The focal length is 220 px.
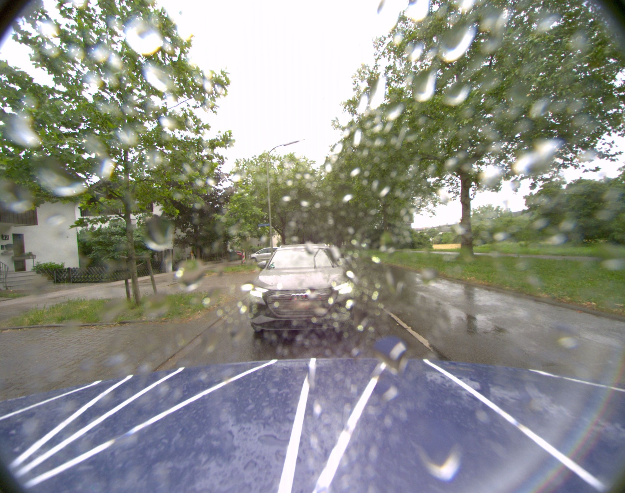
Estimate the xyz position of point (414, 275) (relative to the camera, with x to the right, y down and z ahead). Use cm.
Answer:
(571, 153, 1247)

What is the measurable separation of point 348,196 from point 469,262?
56.0ft

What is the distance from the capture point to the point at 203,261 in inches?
882

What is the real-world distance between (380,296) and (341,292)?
385 cm

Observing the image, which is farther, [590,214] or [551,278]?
[590,214]

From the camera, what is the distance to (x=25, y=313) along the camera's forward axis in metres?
6.52

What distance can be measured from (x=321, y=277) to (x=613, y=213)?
29070mm

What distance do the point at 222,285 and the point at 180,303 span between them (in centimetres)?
411

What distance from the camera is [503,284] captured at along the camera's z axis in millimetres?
7052

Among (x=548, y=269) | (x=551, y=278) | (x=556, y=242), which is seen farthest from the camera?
(x=556, y=242)

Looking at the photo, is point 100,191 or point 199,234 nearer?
point 100,191

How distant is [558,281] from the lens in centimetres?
692

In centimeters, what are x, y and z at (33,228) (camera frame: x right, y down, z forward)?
(-1639, -120, 1282)

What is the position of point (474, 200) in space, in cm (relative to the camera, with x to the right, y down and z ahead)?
(889, -265, 1210)

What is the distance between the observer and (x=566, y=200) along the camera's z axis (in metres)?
22.9

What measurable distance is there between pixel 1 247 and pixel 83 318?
41.7 ft

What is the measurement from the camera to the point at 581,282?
647 cm

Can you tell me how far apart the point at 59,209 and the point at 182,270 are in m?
13.9

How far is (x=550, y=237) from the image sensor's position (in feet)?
78.4

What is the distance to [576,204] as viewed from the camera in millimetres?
20424

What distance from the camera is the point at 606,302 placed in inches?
190

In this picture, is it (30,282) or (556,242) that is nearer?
(30,282)

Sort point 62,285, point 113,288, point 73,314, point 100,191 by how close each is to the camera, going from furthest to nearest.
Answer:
point 62,285 → point 113,288 → point 73,314 → point 100,191
